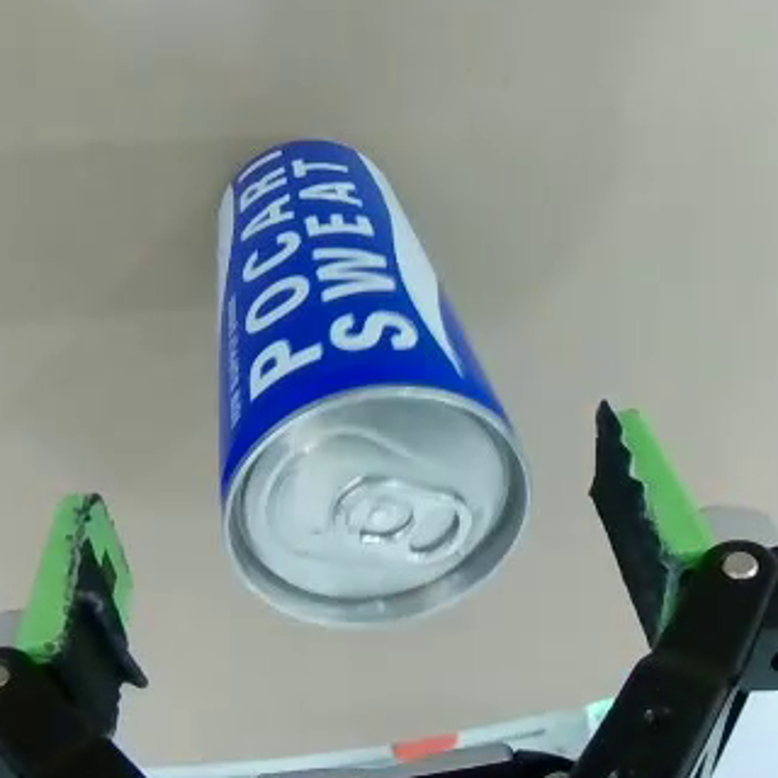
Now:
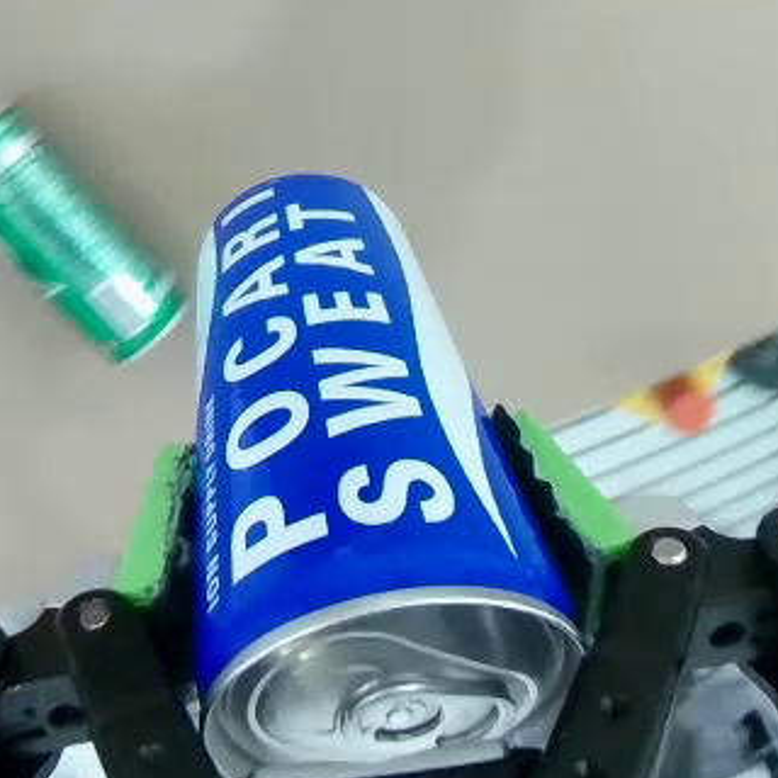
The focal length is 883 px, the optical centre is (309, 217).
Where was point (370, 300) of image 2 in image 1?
moved
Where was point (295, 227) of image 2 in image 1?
moved
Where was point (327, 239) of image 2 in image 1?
moved
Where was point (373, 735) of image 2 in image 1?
moved
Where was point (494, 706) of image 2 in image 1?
moved
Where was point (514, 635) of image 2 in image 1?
on the gripper
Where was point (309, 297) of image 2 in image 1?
moved
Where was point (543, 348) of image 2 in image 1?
[243, 701]
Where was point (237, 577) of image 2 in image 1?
on the gripper
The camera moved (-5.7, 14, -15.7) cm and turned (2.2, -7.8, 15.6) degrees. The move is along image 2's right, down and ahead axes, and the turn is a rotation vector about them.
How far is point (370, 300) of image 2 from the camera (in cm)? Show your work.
Match in image 1: it moved, so can't triangulate
Depth by eye ≈ 14.5 cm
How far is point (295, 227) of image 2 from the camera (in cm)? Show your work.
Match in image 1: it moved, so can't triangulate
Depth by eye ≈ 17.1 cm
